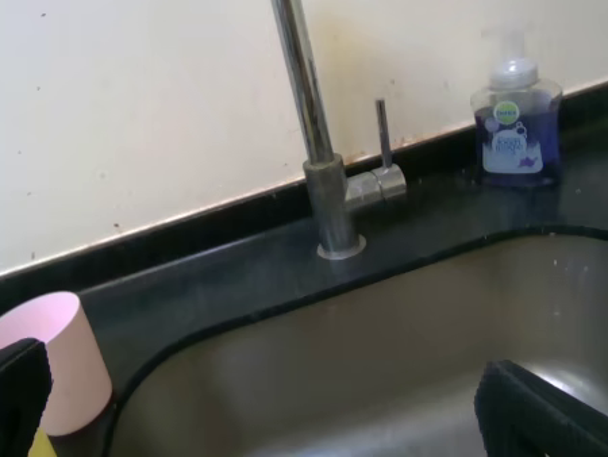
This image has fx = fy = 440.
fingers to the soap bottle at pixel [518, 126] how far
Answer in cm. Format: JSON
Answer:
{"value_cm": 41.1}
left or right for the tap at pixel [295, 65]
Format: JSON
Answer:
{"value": "right"}
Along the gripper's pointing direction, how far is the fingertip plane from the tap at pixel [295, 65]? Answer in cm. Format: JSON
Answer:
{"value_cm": 30.3}
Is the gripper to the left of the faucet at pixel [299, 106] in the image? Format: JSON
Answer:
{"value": true}
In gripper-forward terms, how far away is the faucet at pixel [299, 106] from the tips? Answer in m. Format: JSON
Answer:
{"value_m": 0.302}
